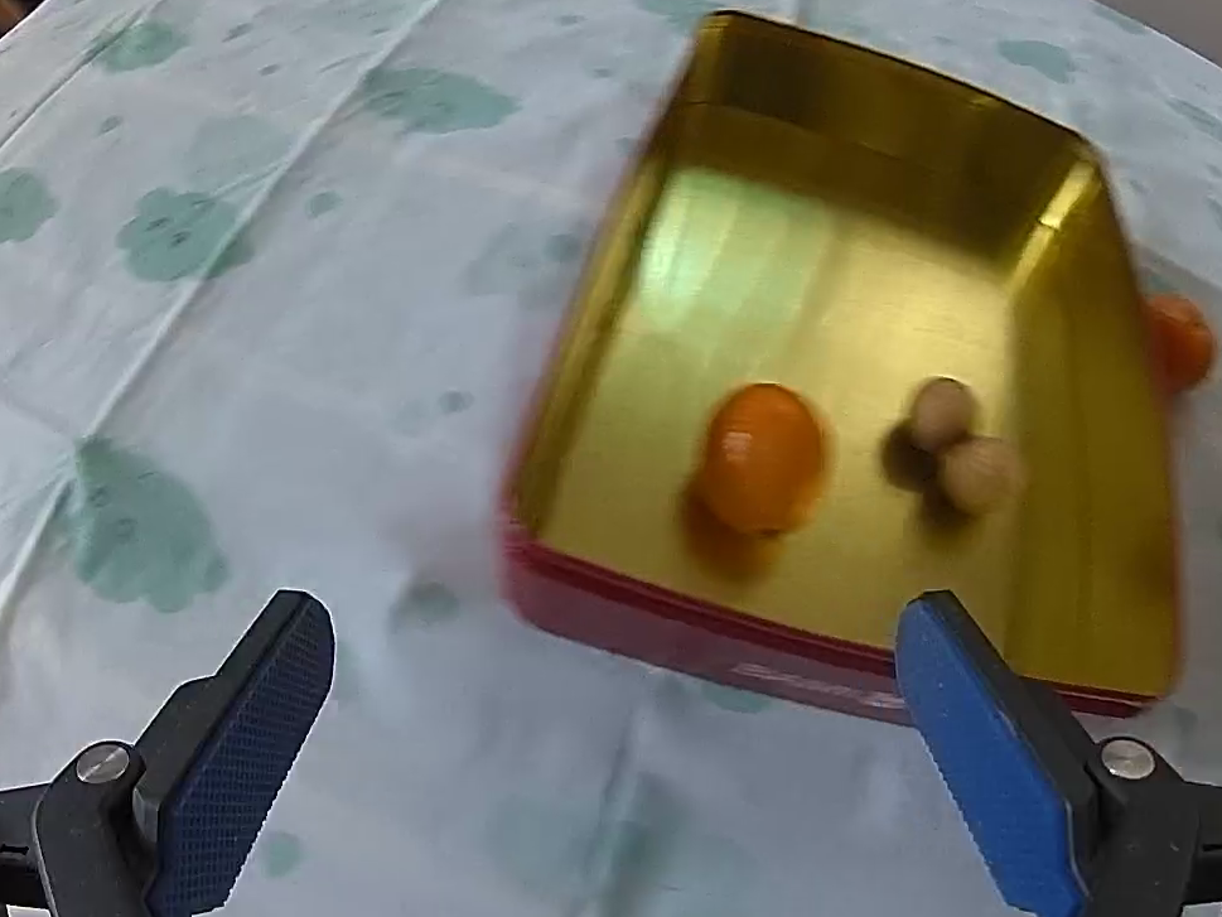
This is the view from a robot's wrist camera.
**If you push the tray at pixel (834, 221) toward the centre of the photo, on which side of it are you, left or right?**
right

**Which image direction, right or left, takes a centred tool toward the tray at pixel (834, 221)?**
right

